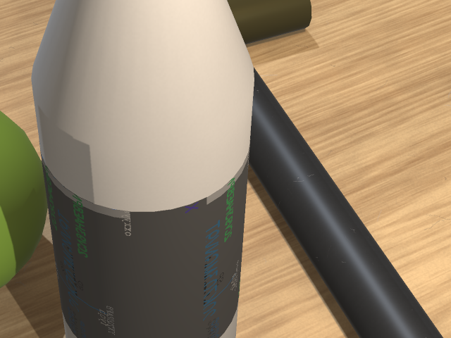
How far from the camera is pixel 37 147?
457mm

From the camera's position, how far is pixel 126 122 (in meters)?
0.26

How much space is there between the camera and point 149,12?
249 millimetres

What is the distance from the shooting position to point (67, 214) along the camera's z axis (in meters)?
0.29

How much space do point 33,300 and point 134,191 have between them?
14.2 cm

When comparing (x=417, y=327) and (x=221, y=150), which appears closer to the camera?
(x=221, y=150)

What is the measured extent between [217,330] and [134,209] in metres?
0.07

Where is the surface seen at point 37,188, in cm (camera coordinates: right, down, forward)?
(-6.7, 0.7, 37.7)

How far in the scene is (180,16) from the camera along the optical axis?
9.93 inches

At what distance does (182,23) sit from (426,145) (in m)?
0.24

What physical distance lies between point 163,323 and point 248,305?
0.09 m

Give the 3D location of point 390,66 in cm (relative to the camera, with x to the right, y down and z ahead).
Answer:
(7.8, -4.9, 50.1)

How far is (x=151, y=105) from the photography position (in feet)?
0.85

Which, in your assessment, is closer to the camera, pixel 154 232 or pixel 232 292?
pixel 154 232

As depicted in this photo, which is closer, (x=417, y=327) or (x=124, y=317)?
(x=124, y=317)

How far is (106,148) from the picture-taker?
266 millimetres

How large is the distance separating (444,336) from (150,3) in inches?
8.09

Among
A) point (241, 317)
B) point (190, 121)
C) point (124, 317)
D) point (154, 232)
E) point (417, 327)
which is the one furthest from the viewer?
point (241, 317)

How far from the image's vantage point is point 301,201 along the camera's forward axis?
1.345ft

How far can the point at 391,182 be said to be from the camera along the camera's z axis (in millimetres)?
450

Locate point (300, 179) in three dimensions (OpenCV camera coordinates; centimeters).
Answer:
(2.9, 0.4, 41.5)

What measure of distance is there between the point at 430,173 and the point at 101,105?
0.23 meters

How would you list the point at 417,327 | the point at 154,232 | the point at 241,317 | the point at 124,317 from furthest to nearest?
the point at 241,317
the point at 417,327
the point at 124,317
the point at 154,232
